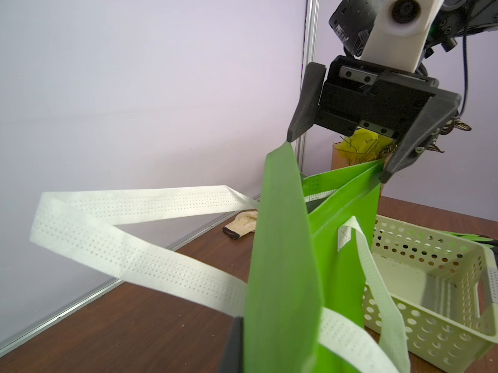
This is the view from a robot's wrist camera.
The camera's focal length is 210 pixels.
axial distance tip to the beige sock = 0.389 m
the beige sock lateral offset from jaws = right by 0.009 m
